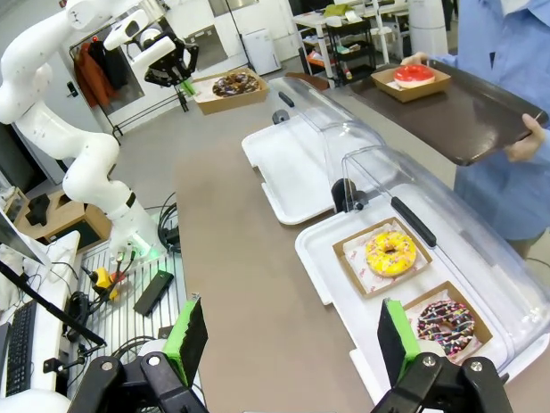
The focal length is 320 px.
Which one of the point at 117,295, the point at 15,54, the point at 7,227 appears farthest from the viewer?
the point at 117,295

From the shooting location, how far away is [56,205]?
2549mm

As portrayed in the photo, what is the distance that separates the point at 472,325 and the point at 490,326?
39 millimetres

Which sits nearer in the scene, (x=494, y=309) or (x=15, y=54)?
(x=494, y=309)

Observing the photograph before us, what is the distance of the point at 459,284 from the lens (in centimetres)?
47.6

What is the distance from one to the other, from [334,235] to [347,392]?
0.31 meters

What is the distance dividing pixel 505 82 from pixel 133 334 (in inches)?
41.93

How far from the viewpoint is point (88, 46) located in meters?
3.21

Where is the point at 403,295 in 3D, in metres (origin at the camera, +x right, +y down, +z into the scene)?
(0.217, 0.150, 0.502)

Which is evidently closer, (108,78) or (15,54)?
(15,54)

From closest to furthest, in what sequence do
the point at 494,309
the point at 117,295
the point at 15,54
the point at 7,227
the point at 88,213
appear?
the point at 494,309 → the point at 15,54 → the point at 7,227 → the point at 117,295 → the point at 88,213

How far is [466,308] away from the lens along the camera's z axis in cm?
42.5

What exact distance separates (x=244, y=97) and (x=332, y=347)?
47.2 centimetres

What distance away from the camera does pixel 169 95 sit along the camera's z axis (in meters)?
4.07

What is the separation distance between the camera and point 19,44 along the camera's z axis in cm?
47.4

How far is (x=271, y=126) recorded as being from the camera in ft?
3.40

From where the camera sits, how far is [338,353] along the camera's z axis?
19.03 inches

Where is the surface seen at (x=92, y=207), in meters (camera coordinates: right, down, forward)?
(-1.573, 0.000, 2.478)

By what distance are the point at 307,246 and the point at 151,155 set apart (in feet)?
10.03

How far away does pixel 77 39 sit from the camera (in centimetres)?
312.5

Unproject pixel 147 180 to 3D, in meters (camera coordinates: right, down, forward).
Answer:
(-1.204, -0.248, 2.889)

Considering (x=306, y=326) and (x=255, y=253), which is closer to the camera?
(x=306, y=326)

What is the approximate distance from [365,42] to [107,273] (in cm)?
309.7
